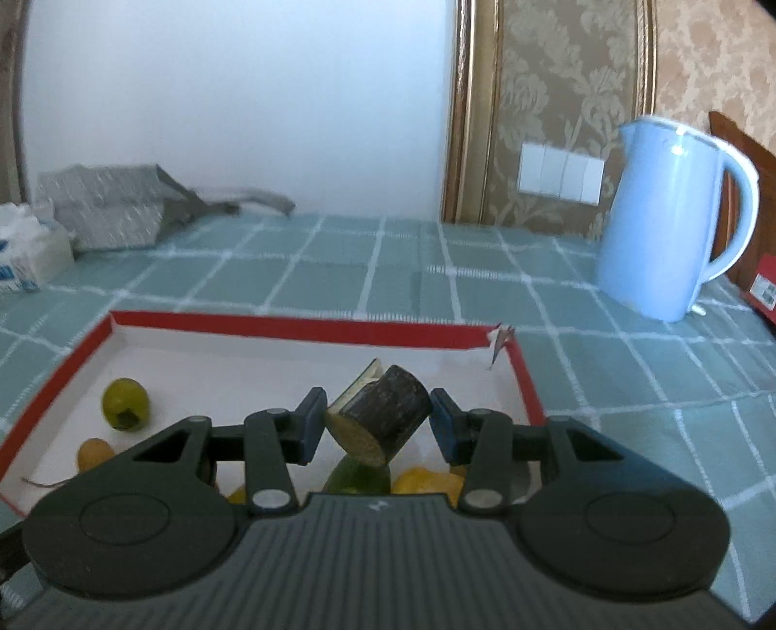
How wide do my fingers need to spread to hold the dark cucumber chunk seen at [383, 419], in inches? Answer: 1.5 inches.
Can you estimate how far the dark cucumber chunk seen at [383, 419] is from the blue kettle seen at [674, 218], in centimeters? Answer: 39.8 centimeters.
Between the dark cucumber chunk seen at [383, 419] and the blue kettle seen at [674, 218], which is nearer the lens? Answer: The dark cucumber chunk.
